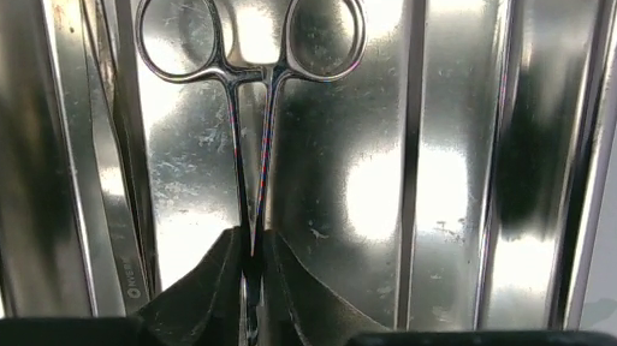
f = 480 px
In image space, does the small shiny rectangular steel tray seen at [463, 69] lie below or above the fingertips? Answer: In the camera image, the small shiny rectangular steel tray seen at [463, 69] is above the fingertips.
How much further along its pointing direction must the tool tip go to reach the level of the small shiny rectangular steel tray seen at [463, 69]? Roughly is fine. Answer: The small shiny rectangular steel tray seen at [463, 69] is 0.04 meters ahead.
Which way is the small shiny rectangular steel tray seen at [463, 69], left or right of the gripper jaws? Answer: Looks like right.
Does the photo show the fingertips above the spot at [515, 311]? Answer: Yes.
